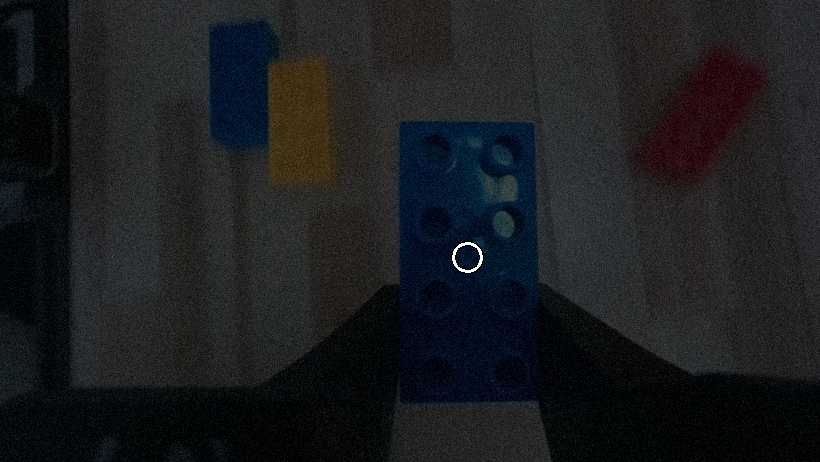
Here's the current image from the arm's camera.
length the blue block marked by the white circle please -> About 0.06 m
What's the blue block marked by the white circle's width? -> About 0.03 m
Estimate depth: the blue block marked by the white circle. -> About 0.09 m
